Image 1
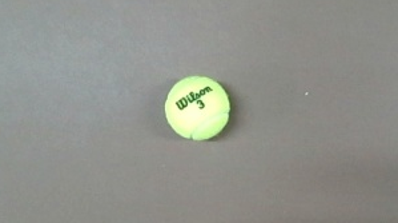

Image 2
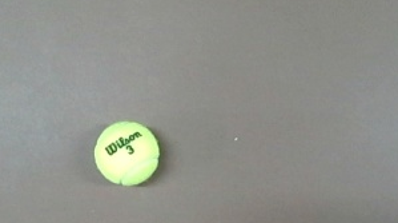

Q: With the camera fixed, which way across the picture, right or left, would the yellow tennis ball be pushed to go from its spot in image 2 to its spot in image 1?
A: Right.
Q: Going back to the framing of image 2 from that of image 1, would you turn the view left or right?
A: Right.
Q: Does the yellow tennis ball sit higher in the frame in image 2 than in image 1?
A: No.
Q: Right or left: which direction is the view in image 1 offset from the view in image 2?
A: Left.
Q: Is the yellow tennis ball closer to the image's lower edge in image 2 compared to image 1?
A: Yes.
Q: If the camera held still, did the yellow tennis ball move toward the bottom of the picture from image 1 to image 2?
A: Yes.
